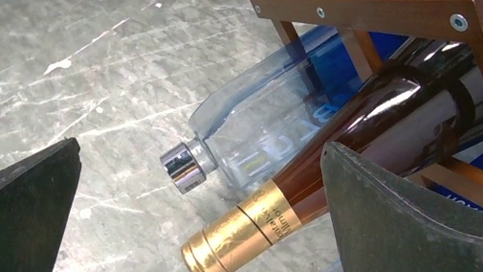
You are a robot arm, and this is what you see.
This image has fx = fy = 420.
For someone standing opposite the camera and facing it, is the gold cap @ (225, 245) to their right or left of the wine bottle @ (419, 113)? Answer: right
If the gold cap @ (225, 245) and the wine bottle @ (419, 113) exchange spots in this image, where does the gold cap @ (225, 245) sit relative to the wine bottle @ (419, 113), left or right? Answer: right
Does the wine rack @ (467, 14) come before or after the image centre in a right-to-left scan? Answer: before
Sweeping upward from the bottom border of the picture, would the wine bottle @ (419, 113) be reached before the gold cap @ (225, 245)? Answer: no
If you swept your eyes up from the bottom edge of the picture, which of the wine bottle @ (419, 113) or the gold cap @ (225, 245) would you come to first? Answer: the gold cap
